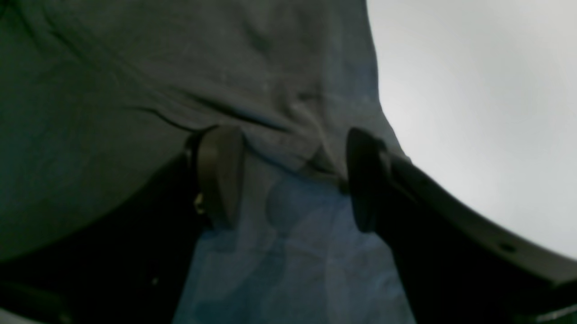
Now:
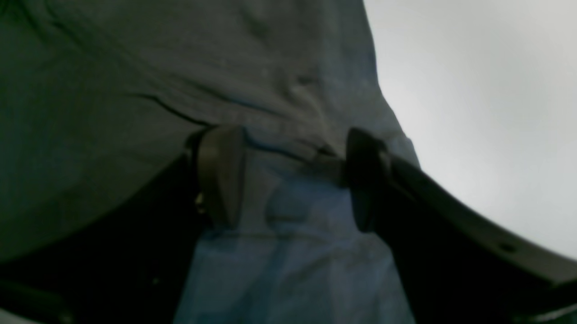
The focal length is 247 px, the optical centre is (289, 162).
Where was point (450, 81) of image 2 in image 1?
[421, 122]
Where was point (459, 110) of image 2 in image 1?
[430, 149]
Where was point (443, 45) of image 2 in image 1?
[414, 89]
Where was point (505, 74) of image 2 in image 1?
[473, 113]
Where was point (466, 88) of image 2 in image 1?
[436, 128]
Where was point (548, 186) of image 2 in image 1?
[514, 217]
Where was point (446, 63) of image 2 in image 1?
[417, 106]
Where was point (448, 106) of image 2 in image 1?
[419, 146]
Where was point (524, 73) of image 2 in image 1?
[491, 112]
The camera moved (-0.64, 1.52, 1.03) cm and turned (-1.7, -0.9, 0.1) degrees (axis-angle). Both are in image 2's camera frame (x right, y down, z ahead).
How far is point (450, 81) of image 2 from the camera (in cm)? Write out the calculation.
Match in image 1: (421, 122)
Lens distortion: small
Without the rotation = (421, 122) rotated by (1.7, 0.9, -0.1) degrees = (427, 114)
Parallax in y = 114 - 81 = 33 px
Pixels from centre = 114 - 162 = -48 px
Depth = (focal length * move down - pixels from centre * move ahead) / parallax = (247 * 1.52 - (-48) * 1.03) / 33 = (375.44 - (-49.44)) / 33 = 424.88 / 33 = 12.9 cm
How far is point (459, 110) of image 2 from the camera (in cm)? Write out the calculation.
Match in image 1: (430, 149)
Lens distortion: small
Without the rotation = (430, 149) rotated by (1.7, 0.9, -0.1) degrees = (435, 141)
Parallax in y = 141 - 110 = 31 px
Pixels from centre = 141 - 162 = -21 px
Depth = (focal length * move down - pixels from centre * move ahead) / parallax = (247 * 1.52 - (-21) * 1.03) / 31 = (375.44 - (-21.63)) / 31 = 397.07 / 31 = 12.8 cm
